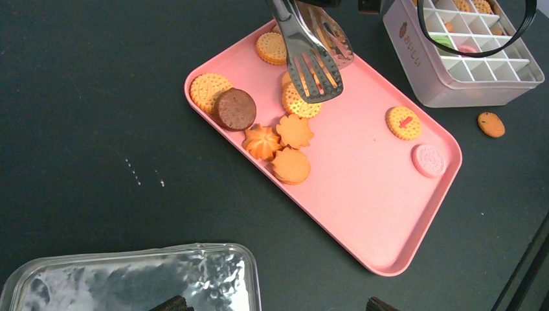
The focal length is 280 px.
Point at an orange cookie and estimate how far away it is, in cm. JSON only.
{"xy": [294, 132], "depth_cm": 30.6}
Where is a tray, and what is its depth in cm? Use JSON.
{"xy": [372, 201], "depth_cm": 31.2}
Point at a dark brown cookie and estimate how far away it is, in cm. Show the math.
Location: (235, 110)
Edge pixels: (227, 129), (243, 90)
Span in the image = √((243 − 227)² + (129 − 90)²) = 42 px
Actual span ≈ 4.4 cm
Distance = focal length × actual span / span in the image = 280 × 4.4 / 42 = 29.3 cm
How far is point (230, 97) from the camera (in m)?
0.29
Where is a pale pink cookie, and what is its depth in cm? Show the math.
Location: (428, 159)
Edge pixels: (421, 144), (435, 177)
Span in the image = √((435 − 421)² + (177 − 144)²) = 36 px
Actual span ≈ 4.3 cm
Distance = focal length × actual span / span in the image = 280 × 4.3 / 36 = 33.4 cm
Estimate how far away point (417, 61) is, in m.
0.39
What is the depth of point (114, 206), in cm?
24.9
